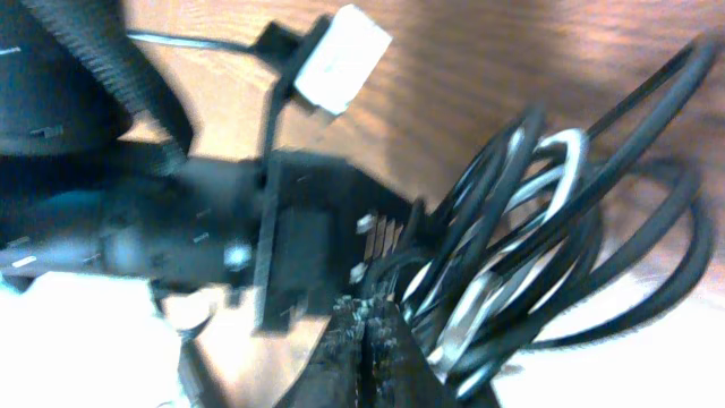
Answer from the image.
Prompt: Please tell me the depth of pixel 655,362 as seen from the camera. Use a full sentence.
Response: From where the picture was taken, pixel 655,362 is about 14.7 cm away.

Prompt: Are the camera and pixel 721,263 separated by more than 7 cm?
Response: yes

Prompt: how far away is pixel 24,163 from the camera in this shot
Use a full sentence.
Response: From the lens, pixel 24,163 is about 11.9 cm away.

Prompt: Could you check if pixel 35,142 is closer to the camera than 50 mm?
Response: no

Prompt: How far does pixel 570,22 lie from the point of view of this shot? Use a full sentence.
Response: In camera coordinates, pixel 570,22 has a depth of 17.2 cm.

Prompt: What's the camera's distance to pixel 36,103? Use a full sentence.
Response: From the lens, pixel 36,103 is about 10.2 cm away.

